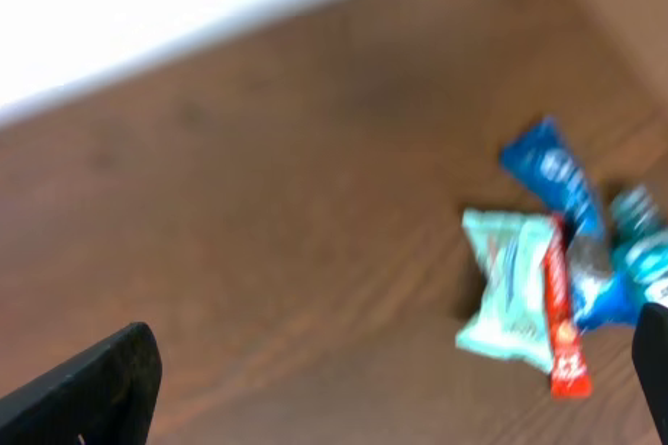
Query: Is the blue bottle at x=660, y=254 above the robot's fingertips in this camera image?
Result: yes
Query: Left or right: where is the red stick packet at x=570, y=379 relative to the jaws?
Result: right
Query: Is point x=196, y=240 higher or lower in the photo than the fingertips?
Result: higher
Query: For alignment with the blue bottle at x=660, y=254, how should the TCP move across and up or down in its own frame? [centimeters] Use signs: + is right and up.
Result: +24.3, -15.9
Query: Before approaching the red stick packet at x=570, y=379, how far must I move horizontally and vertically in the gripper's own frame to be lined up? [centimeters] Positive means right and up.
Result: +16.1, -25.5
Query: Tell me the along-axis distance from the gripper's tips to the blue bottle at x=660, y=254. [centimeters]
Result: 28.0
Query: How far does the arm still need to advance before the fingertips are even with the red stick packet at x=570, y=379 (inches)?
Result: 9.0
